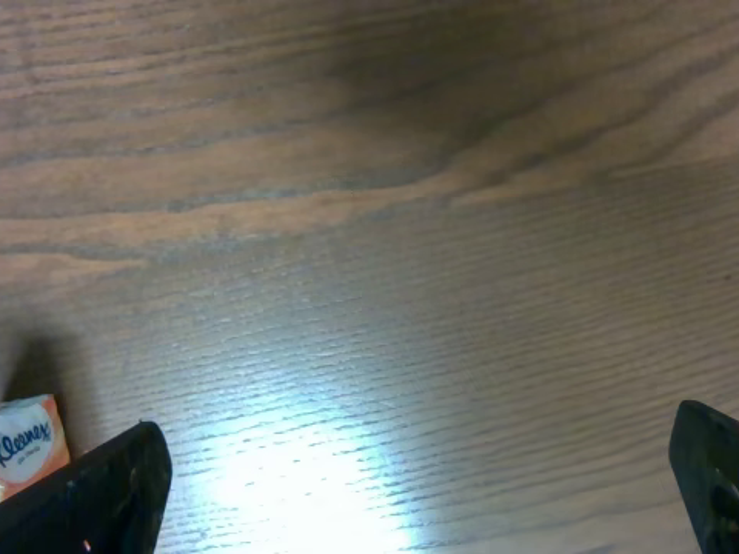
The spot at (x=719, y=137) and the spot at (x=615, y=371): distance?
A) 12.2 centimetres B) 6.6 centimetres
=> A) 12.2 centimetres
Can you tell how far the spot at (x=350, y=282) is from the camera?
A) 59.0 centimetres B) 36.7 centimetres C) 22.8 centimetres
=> C) 22.8 centimetres
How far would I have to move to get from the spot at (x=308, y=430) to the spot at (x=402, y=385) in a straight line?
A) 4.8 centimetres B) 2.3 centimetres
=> A) 4.8 centimetres
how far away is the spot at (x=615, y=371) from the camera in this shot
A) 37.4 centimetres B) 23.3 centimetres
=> B) 23.3 centimetres
